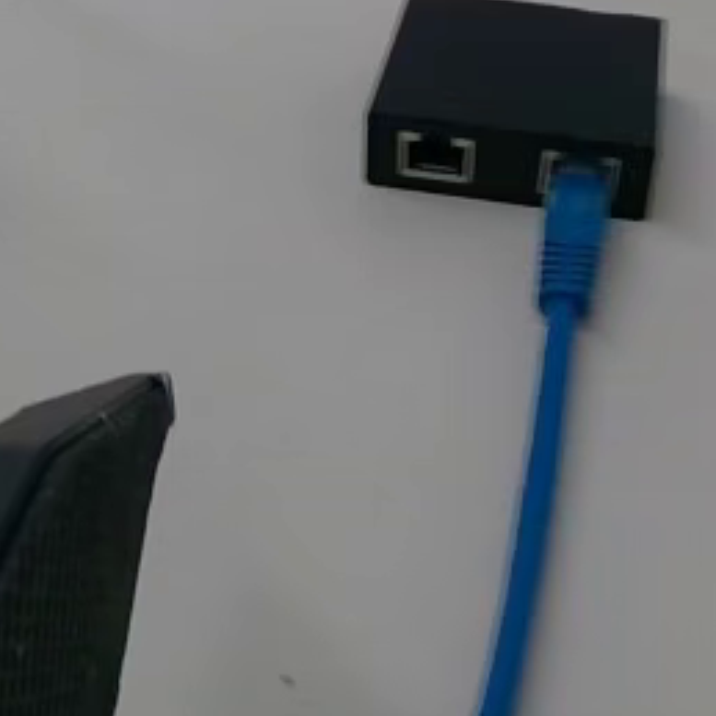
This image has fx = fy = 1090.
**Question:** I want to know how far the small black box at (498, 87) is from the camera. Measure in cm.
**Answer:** Its depth is about 21.0 centimeters.

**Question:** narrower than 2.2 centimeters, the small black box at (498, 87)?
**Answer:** No

